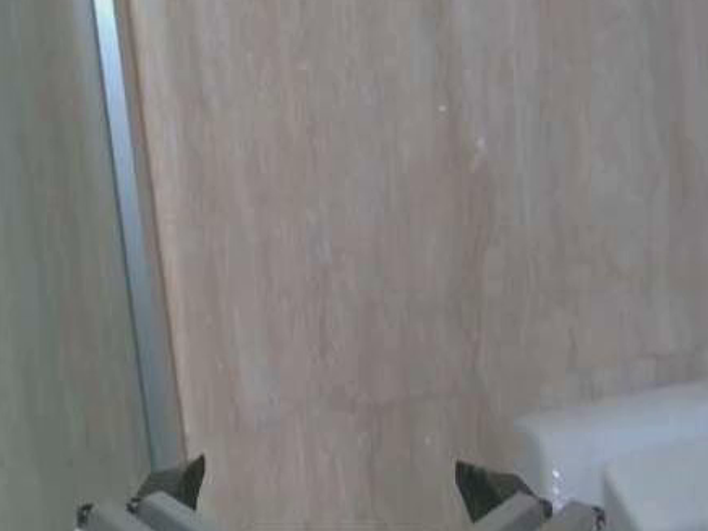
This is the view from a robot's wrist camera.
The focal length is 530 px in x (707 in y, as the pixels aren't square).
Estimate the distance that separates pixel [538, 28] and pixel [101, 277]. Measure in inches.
21.1 in.
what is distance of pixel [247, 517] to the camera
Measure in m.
0.610 m.
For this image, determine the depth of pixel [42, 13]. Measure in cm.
56.8 cm.
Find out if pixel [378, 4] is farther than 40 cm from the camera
Yes.
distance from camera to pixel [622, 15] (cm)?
60.5 cm.
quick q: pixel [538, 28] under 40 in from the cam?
Yes.
